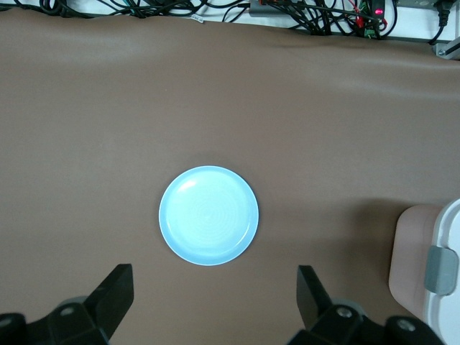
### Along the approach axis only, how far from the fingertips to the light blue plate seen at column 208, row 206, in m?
About 0.368 m.

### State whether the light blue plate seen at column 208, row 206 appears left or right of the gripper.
Left.

